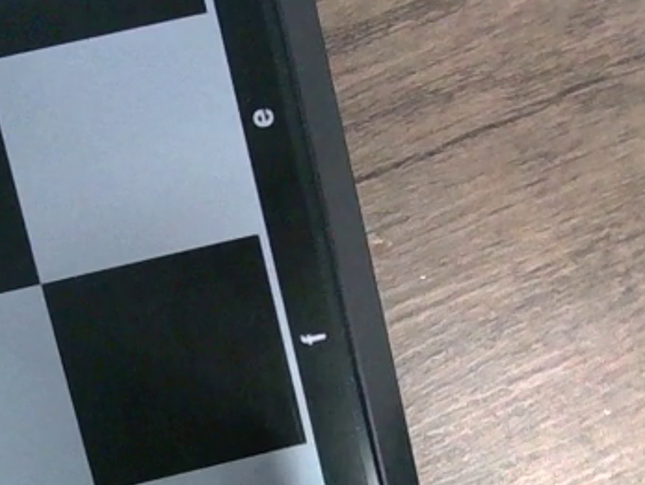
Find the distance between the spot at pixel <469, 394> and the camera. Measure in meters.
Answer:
0.127 m
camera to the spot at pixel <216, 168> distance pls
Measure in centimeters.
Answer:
10.4 cm
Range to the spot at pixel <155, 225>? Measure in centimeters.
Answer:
10.3 cm
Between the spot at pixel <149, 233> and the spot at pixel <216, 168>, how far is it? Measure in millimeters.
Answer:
13 mm
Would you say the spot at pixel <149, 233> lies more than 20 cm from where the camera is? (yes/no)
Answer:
No
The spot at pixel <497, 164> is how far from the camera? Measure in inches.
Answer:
5.0 in
